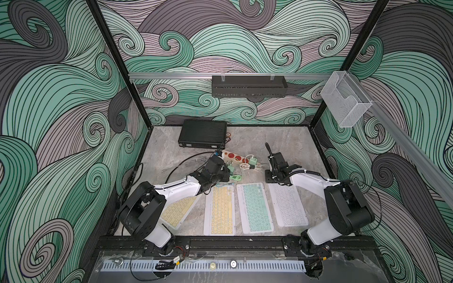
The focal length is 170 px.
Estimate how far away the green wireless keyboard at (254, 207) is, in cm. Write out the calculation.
Edge pixels: (240, 209), (269, 205)
True size ≈ 14.8 cm
Apparent size = √((269 − 240)² + (209 − 205)²) = 29 px
Depth = focal length × true size / apparent size = 170 × 14.8 / 29 = 86.8 cm
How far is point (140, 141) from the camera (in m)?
1.16
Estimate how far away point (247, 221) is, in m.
0.82
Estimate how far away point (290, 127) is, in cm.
123.2
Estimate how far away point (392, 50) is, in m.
0.69
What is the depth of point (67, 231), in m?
0.62
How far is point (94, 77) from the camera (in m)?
0.75
